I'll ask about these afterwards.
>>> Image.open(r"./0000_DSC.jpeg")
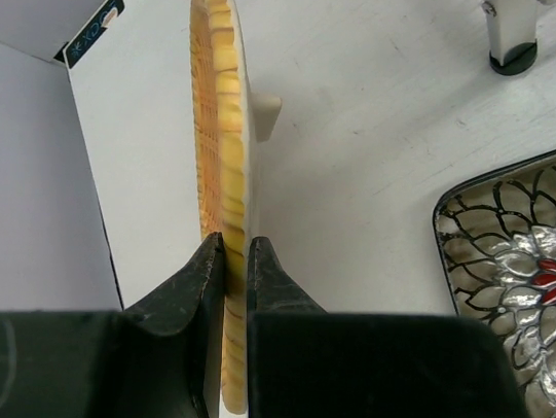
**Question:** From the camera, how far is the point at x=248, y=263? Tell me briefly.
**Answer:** 11.4 centimetres, roughly.

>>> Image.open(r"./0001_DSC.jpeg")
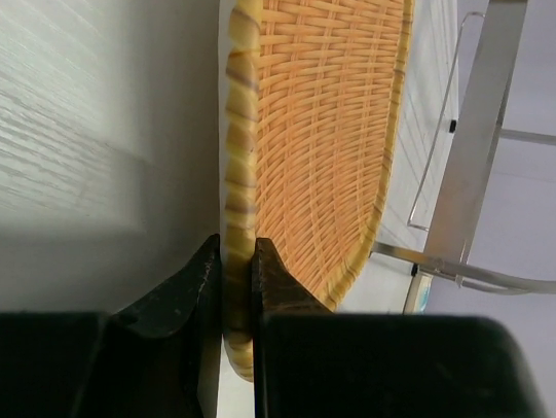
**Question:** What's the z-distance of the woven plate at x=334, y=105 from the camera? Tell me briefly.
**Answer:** 20.6 centimetres or so.

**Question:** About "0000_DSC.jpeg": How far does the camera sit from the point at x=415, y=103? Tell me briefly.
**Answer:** 26.4 centimetres or so.

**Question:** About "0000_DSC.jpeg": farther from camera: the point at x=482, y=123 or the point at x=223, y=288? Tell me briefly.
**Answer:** The point at x=482, y=123 lies farther out.

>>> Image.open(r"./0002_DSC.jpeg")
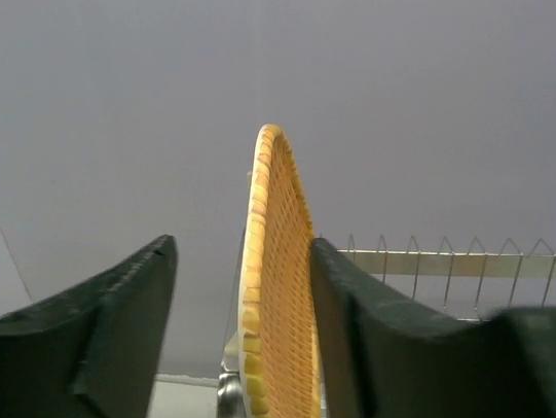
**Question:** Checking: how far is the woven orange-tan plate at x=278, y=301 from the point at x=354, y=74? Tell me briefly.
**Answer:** approx 28.2 centimetres

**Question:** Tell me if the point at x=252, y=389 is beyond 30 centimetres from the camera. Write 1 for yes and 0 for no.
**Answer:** 0

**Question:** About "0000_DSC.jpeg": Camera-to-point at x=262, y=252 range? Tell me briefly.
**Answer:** It's roughly 12.2 centimetres from the lens.

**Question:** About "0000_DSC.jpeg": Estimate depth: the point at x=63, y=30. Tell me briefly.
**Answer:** Somewhere near 48.7 centimetres.

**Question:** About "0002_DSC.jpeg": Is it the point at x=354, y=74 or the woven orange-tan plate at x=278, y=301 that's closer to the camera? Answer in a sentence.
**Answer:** The woven orange-tan plate at x=278, y=301 is closer to the camera.

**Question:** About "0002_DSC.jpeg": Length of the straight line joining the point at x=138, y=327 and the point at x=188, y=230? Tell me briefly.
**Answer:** That's roughly 42.8 centimetres.

